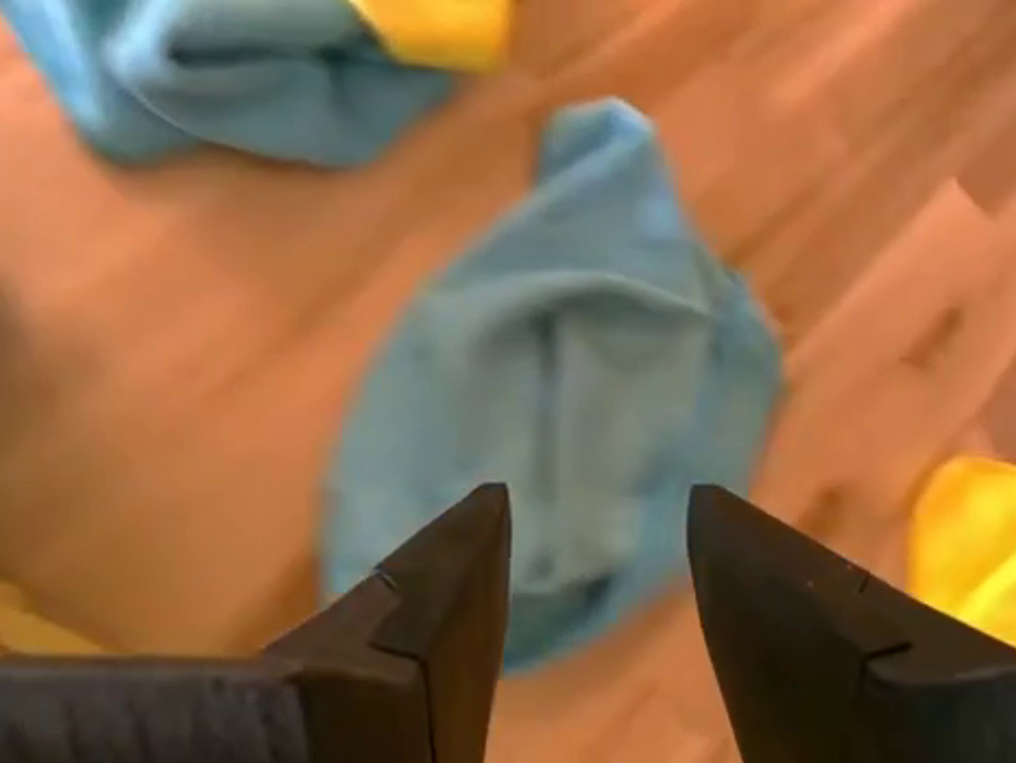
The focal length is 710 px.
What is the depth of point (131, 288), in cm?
27.8
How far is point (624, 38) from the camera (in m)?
0.354
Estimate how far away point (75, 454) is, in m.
0.263
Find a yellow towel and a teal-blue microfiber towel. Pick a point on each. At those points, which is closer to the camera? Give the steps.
Yellow towel: at (1010, 563), depth: about 32.5 cm
Teal-blue microfiber towel: at (264, 77), depth: about 26.7 cm
Depths: 26.7 < 32.5
Closer to the camera: teal-blue microfiber towel
